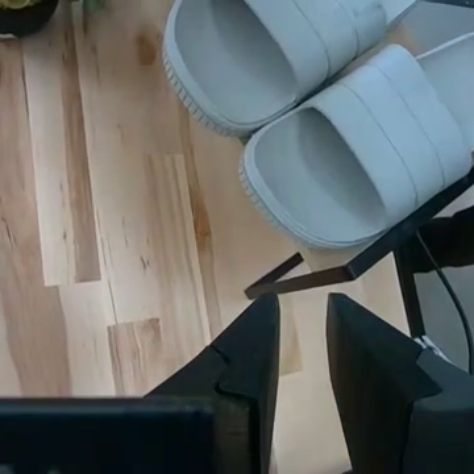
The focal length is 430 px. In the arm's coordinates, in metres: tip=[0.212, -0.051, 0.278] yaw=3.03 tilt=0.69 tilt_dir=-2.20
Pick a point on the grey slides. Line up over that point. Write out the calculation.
Grey slides: at (382, 145)
Where the gripper would land: (159, 337)
Gap right in the picture ≈ 0.096 m
Gap up in the picture ≈ 0.107 m
Picture right, in the arm's axes = (cos(yaw), sin(yaw)) = (cos(3.03), sin(3.03)) = (-0.994, 0.111)
Picture up, in the arm's axes = (-sin(yaw), cos(yaw)) = (-0.111, -0.994)
Move = gap right × picture right + gap up × picture up = 0.096 × (-0.994, 0.111) + 0.107 × (-0.111, -0.994) = (-0.107, -0.096) m
New position = tip + move = (0.212, -0.051) + (-0.107, -0.096) = (0.105, -0.147) m
Length of the move = √((-0.107)² + (-0.096)²) = 0.144 m
Lined up before the move (within 0.02 m)? 0.144 ≥ 0.02, so no
